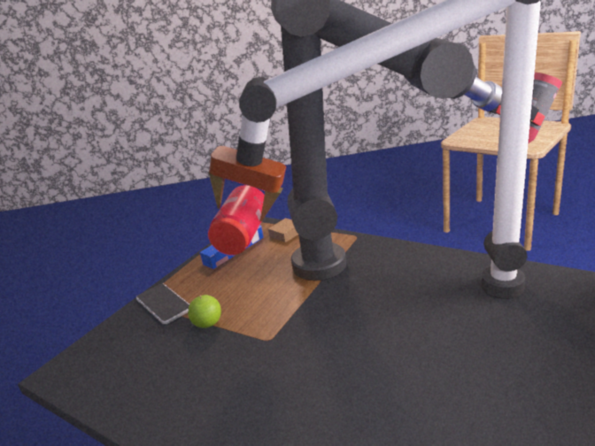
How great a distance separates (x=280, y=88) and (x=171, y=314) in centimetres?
57.9

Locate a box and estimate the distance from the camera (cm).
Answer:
(282, 230), 136.0 cm

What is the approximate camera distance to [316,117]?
1028 mm

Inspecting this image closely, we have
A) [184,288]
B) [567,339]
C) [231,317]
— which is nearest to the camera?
[567,339]

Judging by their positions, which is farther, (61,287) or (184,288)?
(61,287)

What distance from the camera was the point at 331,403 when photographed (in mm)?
843

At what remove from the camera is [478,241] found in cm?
239.6

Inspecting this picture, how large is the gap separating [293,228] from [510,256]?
570 millimetres

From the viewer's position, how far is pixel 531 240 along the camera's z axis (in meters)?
2.341

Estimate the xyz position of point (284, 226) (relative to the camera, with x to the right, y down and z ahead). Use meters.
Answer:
(-0.036, 0.011, 1.377)

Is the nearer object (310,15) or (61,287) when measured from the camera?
(310,15)

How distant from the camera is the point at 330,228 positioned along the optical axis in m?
1.122

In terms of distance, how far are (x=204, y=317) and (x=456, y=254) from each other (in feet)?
1.967

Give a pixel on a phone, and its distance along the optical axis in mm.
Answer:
(163, 303), 1156 mm

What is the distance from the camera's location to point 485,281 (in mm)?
1035

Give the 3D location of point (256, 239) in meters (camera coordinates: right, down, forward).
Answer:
(-0.114, 0.045, 1.375)

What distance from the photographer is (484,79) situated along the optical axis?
245.8 cm

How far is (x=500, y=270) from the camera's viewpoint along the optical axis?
1013mm

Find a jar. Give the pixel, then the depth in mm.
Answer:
[236, 220], 920 mm

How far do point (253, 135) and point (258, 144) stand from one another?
19 mm
